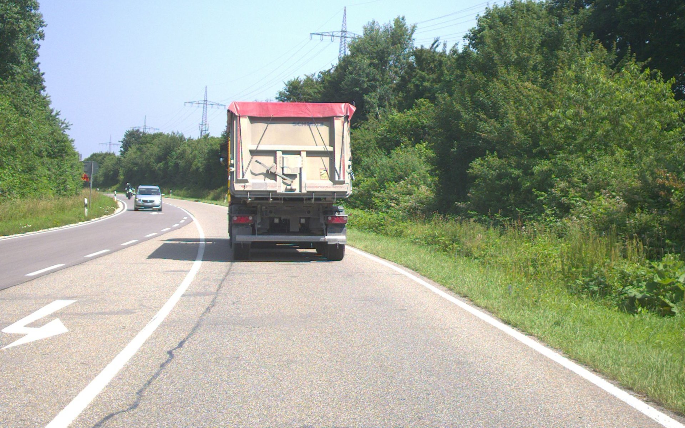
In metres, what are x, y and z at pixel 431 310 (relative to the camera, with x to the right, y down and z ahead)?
(1.20, 1.30, 15.95)

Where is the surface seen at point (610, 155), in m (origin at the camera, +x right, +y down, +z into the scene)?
(7.22, -1.44, 32.64)

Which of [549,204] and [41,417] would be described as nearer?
[41,417]

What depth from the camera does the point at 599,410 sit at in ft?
28.5

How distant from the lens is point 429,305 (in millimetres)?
16663

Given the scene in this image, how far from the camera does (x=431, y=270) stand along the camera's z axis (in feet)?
76.2

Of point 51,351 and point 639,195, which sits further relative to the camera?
point 639,195

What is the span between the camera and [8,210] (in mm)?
46433

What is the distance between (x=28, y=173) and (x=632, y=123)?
3405cm

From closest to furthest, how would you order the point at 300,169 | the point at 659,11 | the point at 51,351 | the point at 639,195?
the point at 51,351 < the point at 300,169 < the point at 639,195 < the point at 659,11

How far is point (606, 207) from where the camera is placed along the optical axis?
2918 cm

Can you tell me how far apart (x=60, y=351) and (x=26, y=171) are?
4992cm

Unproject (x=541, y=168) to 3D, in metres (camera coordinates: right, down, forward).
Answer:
(5.98, -1.22, 36.28)

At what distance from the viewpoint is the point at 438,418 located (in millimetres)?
8343

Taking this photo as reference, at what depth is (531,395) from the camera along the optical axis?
930cm

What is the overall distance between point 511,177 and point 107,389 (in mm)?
29837

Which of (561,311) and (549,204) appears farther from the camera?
(549,204)

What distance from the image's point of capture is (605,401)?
29.9 feet

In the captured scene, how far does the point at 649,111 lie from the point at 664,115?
1.54 feet

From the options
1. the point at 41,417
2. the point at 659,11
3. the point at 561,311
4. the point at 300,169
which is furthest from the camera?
the point at 659,11

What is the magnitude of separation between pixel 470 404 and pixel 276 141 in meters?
16.6

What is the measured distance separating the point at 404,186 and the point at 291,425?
1918 inches

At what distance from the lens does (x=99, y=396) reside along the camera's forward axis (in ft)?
29.4
